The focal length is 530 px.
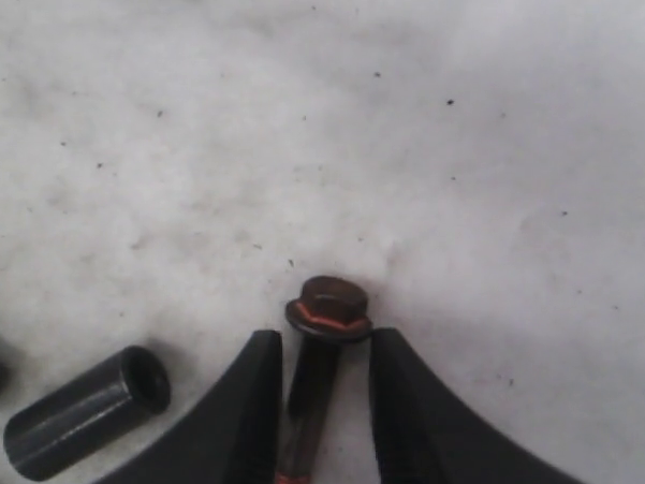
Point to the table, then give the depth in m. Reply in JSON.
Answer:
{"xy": [434, 136], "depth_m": 0.126}

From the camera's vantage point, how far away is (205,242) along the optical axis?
0.432 feet

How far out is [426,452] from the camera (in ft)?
0.238

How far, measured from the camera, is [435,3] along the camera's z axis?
121 millimetres

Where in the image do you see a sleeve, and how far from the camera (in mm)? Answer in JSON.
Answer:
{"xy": [85, 416], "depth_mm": 124}

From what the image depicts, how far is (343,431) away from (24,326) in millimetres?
86

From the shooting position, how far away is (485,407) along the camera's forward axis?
13.6cm

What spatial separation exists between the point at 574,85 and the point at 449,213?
4.2cm

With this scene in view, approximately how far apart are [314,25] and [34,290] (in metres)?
0.096

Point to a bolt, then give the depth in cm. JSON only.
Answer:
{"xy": [326, 307], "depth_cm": 12.2}

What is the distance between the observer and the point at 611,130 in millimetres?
124

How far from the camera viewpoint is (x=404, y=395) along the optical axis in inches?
3.47

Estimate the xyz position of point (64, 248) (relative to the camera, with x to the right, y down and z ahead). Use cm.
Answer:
(-6.5, 0.2, 13.3)

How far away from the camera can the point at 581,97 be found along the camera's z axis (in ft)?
0.405

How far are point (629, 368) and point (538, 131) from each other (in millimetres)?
64

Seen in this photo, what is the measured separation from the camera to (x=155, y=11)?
0.406 ft

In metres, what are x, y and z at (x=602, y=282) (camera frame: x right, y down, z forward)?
(0.069, 0.010, 0.130)
